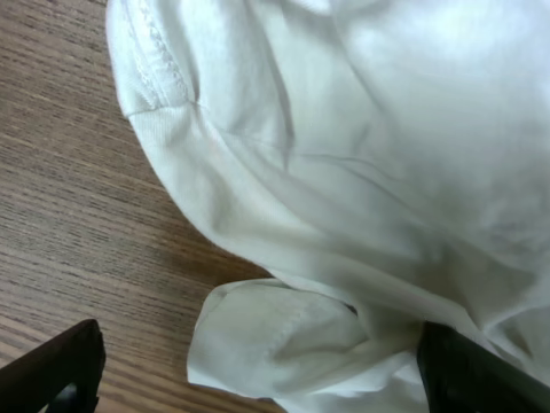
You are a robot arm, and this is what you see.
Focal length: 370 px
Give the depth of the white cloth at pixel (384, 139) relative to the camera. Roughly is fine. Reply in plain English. The white cloth is at a depth of 104 mm.
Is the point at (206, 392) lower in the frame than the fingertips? Yes.
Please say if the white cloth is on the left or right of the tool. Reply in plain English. To grasp the white cloth, the jaws have to slide right.
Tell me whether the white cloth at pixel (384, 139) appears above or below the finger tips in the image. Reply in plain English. In the image, the white cloth at pixel (384, 139) is above the finger tips.
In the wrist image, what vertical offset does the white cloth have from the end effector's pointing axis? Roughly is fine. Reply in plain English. In the wrist camera image, the vertical offset of the white cloth from the gripper's pointing line is 43 mm up.
